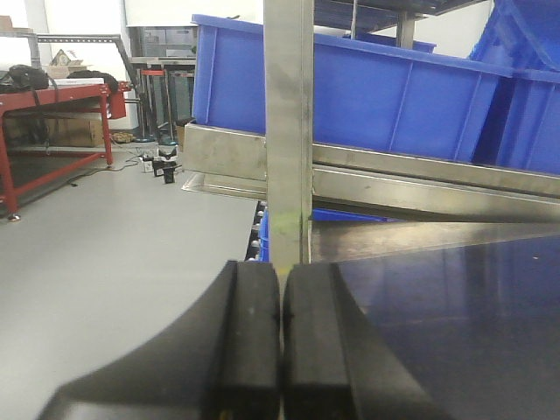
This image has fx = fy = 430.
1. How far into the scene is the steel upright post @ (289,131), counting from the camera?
Around 23.0 inches.
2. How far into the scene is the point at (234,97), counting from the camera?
Around 26.5 inches.
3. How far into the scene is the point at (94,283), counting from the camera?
Around 78.6 inches.
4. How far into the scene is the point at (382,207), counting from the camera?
Around 24.7 inches.
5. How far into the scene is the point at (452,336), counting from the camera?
Around 13.6 inches.
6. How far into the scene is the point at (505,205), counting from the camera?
Around 24.3 inches.
